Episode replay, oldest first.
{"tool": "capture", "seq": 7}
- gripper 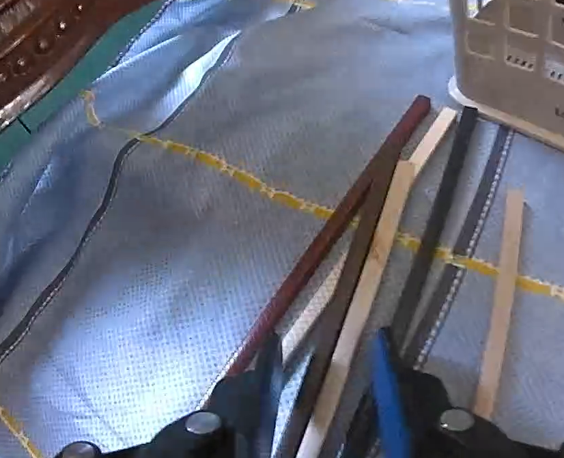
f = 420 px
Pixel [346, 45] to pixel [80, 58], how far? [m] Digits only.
0.142
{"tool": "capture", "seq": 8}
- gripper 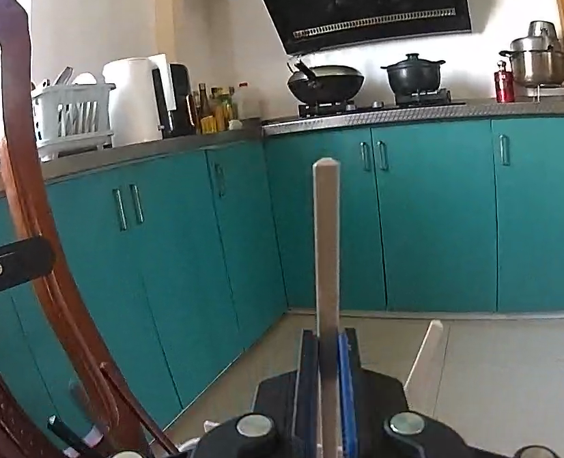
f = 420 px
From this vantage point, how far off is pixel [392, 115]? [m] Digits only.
1.351
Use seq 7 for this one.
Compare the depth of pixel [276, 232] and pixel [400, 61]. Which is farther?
pixel [400, 61]
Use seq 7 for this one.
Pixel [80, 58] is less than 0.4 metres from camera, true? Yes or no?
yes
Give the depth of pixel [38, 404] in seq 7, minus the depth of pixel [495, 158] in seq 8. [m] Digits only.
-1.092
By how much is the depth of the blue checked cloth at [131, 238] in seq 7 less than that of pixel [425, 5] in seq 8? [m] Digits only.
1.358
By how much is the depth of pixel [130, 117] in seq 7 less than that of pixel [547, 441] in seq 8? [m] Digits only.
0.549
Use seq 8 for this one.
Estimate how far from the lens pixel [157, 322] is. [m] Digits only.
1.054
